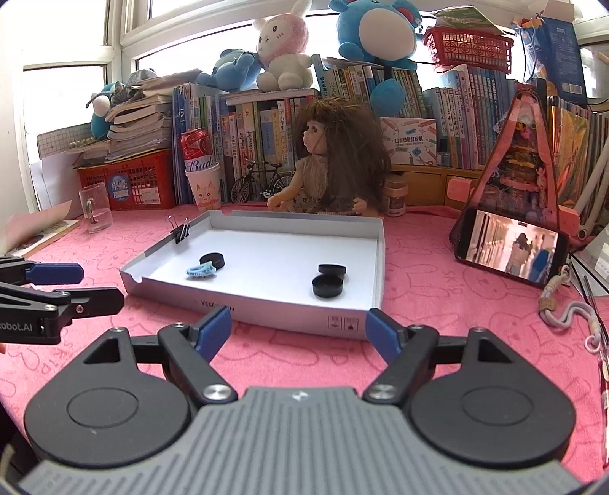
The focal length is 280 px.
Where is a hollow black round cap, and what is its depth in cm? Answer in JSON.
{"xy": [326, 286], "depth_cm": 30.6}
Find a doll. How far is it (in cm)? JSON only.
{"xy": [341, 172], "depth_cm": 46.0}
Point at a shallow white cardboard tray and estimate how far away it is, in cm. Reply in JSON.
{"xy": [273, 253], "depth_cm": 40.2}
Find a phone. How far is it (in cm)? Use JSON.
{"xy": [512, 248], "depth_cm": 30.2}
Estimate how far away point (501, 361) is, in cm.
6.4
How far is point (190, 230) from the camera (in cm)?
44.0
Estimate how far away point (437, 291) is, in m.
0.298
